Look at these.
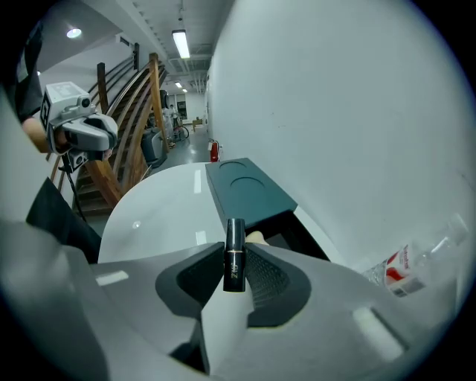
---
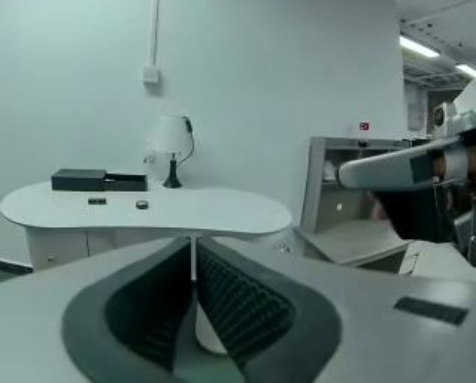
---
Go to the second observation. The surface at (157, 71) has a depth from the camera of 95.5 cm.
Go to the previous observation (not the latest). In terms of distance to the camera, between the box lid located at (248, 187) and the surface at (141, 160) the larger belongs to the surface at (141, 160).
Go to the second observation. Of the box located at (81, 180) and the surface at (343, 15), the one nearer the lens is the box located at (81, 180).
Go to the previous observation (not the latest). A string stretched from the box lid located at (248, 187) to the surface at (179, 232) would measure 19.5 cm.
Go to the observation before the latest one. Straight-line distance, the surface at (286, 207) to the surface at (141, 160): 226.6 cm.
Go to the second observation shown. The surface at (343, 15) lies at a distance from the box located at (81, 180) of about 188.0 cm.
